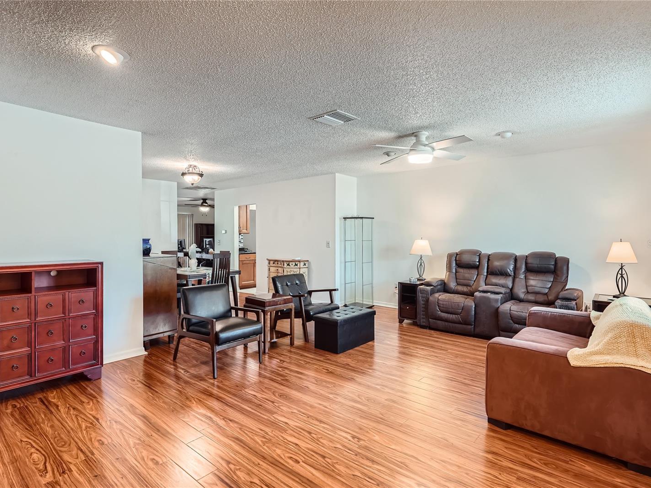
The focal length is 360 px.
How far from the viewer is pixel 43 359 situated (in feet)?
10.1

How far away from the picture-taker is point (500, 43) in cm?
226

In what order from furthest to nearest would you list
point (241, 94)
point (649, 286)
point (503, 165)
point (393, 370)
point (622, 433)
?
point (503, 165) → point (649, 286) → point (393, 370) → point (241, 94) → point (622, 433)

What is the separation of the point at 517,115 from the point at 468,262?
254 cm

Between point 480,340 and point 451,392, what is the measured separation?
1897 millimetres

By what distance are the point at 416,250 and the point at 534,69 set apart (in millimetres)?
3571

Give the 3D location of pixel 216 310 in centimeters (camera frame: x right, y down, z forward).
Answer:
(-121, 74, 407)

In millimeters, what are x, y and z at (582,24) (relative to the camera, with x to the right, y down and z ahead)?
(1448, -1238, 2071)

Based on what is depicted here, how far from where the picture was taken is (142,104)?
3240mm

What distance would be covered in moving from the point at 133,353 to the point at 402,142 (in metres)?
4.04

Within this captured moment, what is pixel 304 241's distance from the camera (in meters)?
7.39

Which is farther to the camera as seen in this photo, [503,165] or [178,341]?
[503,165]

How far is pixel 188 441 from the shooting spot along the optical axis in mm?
2378

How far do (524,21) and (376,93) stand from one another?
1199 millimetres

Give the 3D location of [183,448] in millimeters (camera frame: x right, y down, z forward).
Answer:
(-900, 1296, 2304)

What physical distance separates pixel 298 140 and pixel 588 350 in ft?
11.6

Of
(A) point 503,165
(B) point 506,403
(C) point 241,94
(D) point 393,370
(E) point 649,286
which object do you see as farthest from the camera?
(A) point 503,165

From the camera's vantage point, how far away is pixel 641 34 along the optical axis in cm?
216

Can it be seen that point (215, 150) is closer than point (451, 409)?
No

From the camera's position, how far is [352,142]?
4628mm

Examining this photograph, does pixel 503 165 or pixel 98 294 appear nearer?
pixel 98 294

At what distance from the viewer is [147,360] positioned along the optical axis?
3.97 metres

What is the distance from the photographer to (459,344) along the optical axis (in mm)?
4685
